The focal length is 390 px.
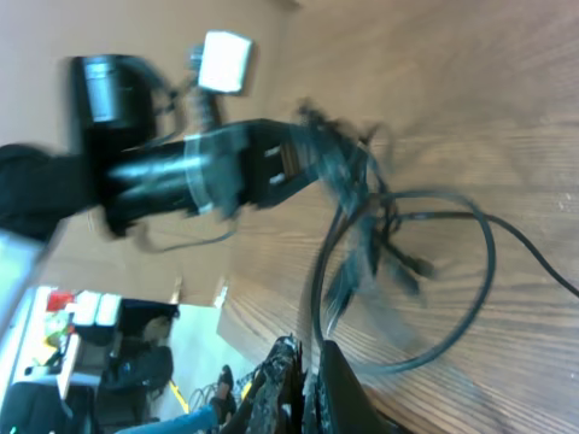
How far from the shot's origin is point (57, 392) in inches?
136.81

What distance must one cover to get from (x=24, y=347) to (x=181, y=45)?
402.8cm

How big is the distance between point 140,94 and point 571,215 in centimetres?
39.4

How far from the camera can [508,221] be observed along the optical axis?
0.400 meters

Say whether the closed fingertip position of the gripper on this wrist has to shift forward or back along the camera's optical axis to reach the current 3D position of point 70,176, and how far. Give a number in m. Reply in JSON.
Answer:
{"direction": "forward", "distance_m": 0.177}

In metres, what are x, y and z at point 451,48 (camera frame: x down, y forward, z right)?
(-0.229, 0.515, 0.221)

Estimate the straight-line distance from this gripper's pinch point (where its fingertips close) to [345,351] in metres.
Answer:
0.502

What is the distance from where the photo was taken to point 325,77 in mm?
777

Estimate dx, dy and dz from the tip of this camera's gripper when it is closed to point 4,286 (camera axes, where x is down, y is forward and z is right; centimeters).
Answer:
(0.9, 16.1, -18.4)

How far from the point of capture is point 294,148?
30.3 centimetres

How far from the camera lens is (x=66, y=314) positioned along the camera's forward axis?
12.975 feet

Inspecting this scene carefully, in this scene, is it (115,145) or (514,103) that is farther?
(514,103)

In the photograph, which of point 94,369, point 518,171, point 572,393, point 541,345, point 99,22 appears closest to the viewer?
point 572,393

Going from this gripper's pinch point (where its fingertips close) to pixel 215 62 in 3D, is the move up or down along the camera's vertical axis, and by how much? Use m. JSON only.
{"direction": "up", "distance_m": 0.146}

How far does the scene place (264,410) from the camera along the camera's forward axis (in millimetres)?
62

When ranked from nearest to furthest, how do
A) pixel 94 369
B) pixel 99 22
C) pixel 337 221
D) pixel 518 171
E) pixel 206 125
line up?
pixel 206 125, pixel 518 171, pixel 337 221, pixel 99 22, pixel 94 369

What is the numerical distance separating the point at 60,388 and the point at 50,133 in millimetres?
3595

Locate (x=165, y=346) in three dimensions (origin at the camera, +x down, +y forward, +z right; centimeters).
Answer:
(121.9, 376.3, -115.4)

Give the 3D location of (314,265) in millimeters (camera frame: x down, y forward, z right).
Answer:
(83, 670, 44)

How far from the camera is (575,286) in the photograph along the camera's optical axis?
335 mm

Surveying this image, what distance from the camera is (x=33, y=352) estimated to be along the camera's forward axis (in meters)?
3.834

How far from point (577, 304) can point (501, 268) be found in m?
0.077

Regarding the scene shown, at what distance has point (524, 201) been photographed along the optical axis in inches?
15.38

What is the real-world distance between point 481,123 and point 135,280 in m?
0.734

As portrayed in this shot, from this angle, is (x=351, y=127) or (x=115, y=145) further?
(x=351, y=127)

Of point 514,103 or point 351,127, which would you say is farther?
point 351,127

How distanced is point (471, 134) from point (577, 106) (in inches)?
4.55
